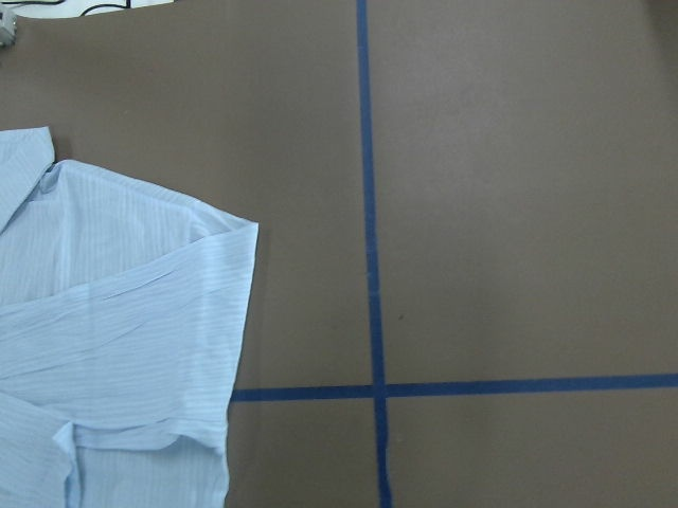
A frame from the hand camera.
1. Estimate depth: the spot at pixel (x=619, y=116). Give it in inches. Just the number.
16.3
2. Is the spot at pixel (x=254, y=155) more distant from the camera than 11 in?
Yes.
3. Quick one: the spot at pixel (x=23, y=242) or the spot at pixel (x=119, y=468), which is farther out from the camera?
spot at pixel (x=23, y=242)
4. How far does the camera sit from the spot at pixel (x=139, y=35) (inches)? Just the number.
20.1
